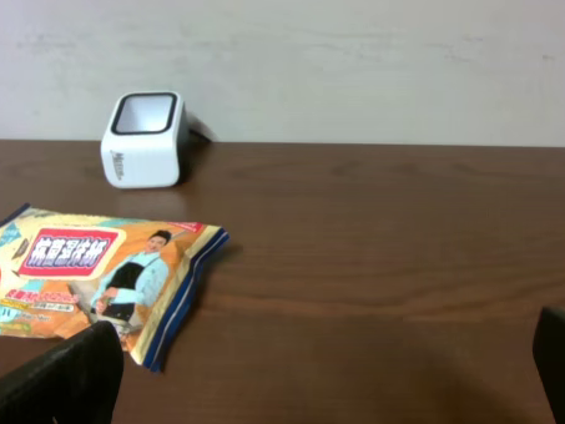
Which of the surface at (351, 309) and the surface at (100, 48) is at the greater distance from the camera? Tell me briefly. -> Probably the surface at (100, 48).
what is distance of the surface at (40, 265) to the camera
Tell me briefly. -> About 34.0 cm.
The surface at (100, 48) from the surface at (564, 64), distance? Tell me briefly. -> That's roughly 62.9 cm.
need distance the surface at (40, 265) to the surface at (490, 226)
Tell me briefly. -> ~42.0 cm
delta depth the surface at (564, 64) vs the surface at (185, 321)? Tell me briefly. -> Looks like 17.4 cm.
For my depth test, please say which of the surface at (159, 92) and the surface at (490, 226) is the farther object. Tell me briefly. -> My answer is the surface at (159, 92).
